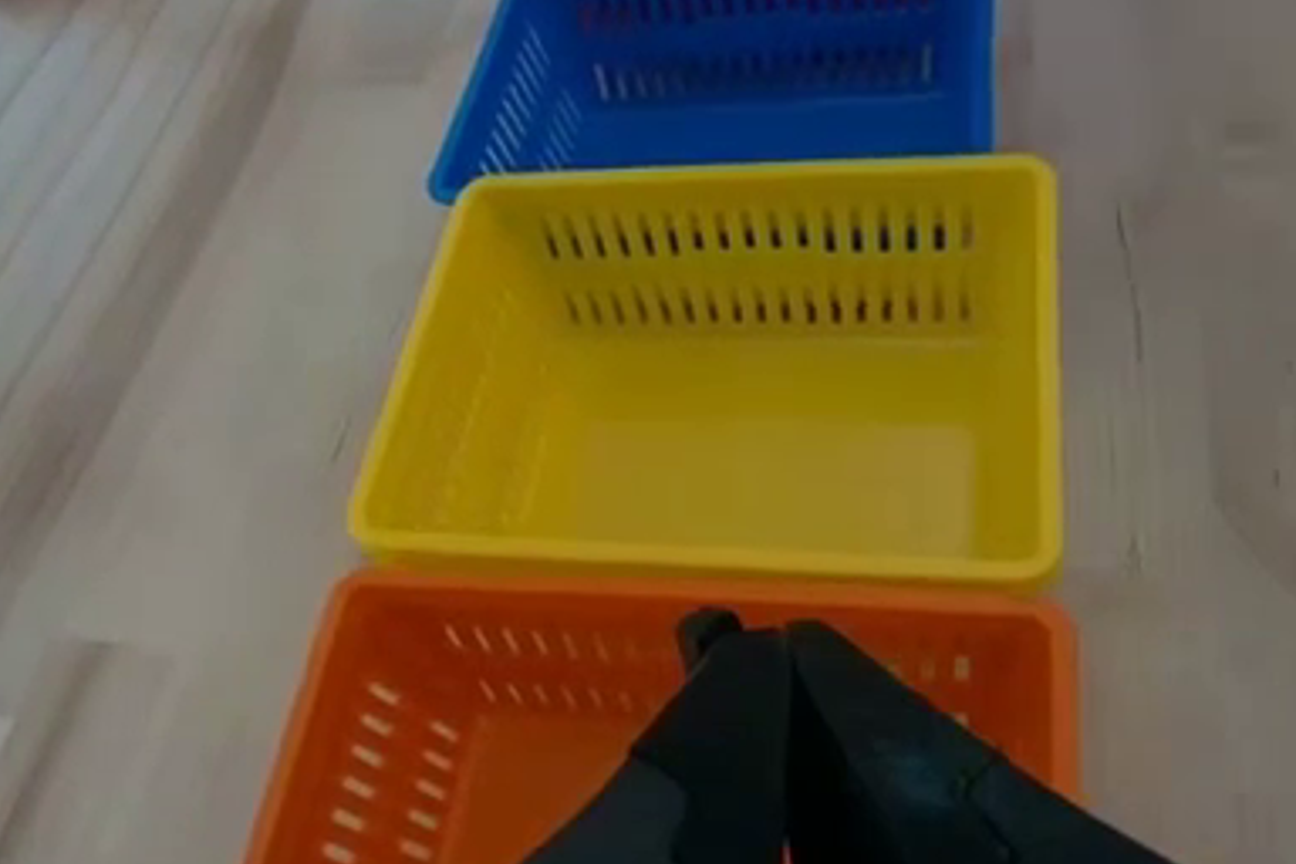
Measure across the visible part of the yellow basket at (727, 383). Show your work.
Real size ≈ 15.6 cm
Edges: (399, 371), (1058, 371)
Size in the image = 1058 − 399 = 659 px
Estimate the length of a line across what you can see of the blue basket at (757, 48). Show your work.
Real size ≈ 15.4 cm
Edges: (471, 82), (992, 33)
Size in the image = √((992 − 471)² + (82 − 33)²) = 523 px
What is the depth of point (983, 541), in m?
0.279
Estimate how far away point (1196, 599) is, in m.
0.272
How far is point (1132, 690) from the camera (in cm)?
26.3
